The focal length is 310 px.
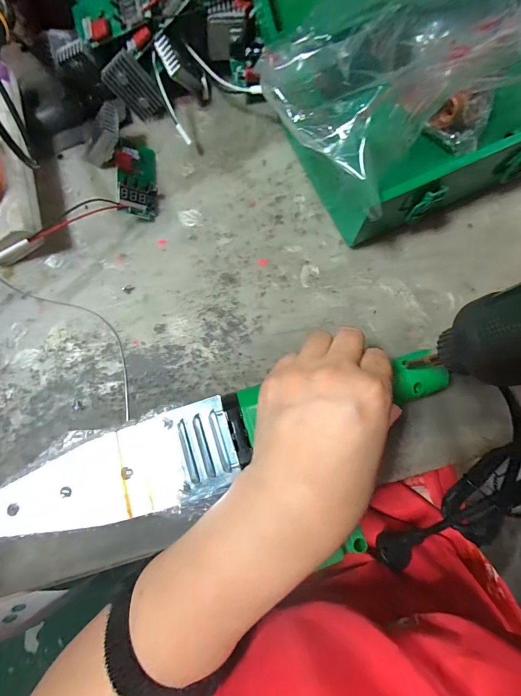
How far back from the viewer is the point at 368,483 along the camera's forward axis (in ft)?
0.504

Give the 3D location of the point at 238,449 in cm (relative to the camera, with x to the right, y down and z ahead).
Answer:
(-1.4, 6.4, 19.7)

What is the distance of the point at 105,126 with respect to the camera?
270mm

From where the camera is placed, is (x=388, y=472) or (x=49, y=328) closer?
(x=388, y=472)

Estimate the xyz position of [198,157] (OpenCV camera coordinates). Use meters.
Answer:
(-0.060, -0.185, 0.303)

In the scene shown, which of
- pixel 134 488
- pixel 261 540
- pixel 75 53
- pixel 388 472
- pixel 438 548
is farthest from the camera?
pixel 438 548

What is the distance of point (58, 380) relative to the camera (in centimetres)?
26.2

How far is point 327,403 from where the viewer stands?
0.526ft

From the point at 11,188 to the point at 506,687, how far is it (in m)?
0.463

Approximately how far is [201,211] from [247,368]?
153mm

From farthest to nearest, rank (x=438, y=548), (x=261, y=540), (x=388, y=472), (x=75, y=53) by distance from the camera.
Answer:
(x=438, y=548) > (x=75, y=53) > (x=388, y=472) > (x=261, y=540)

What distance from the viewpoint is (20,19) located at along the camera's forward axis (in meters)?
0.305

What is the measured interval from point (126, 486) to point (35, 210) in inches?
9.43

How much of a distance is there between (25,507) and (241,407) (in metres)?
0.155

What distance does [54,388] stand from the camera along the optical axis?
0.856 ft

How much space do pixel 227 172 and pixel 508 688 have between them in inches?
15.89

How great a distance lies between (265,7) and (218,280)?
0.682 feet

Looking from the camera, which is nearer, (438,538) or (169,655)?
(169,655)

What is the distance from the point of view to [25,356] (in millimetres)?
268

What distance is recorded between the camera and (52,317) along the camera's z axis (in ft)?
0.904

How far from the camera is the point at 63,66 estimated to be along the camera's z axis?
0.280m

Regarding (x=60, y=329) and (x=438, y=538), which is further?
(x=438, y=538)

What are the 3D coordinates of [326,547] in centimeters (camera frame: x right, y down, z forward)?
(3.1, 9.3, 14.5)
